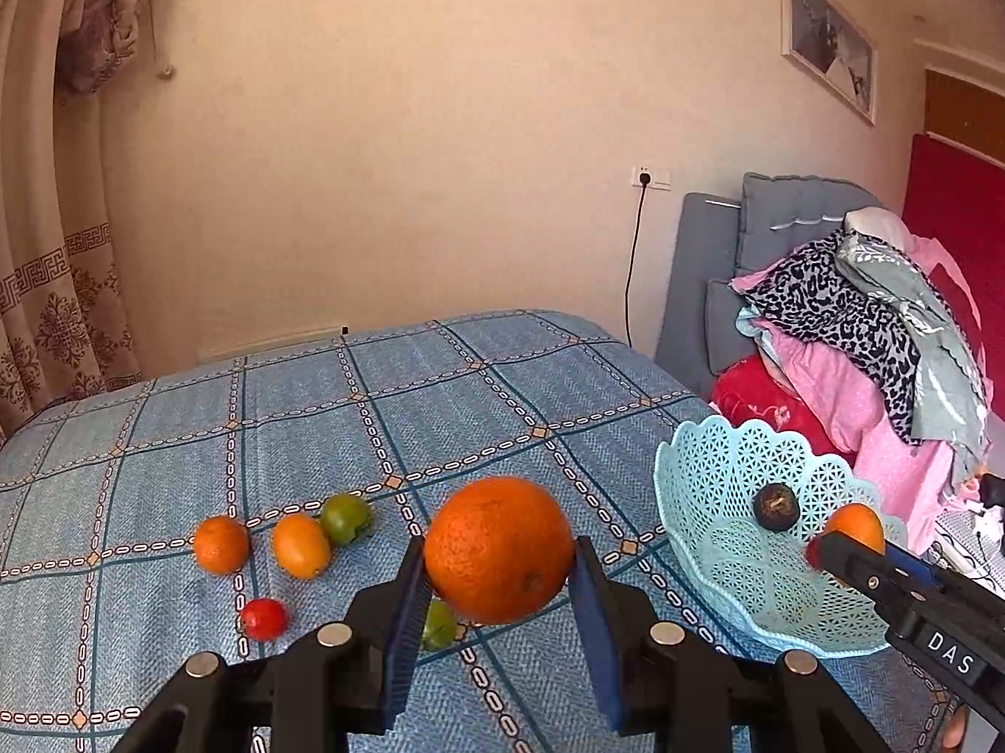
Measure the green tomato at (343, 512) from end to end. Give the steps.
Physical size: about 3.2 cm
Opposite edges: (333, 495), (359, 539)
Size in pixels = sqrt((359 - 333)^2 + (539 - 495)^2) = 51 px
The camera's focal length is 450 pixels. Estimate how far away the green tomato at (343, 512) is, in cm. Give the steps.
Depth = focal length * physical size / size in pixels = 450 * 3.2 / 51 = 28.2 cm
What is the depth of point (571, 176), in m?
1.128
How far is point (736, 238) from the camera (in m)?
1.324
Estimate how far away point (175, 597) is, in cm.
22.4
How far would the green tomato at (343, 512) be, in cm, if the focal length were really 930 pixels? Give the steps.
Depth = focal length * physical size / size in pixels = 930 * 3.2 / 51 = 58.4 cm
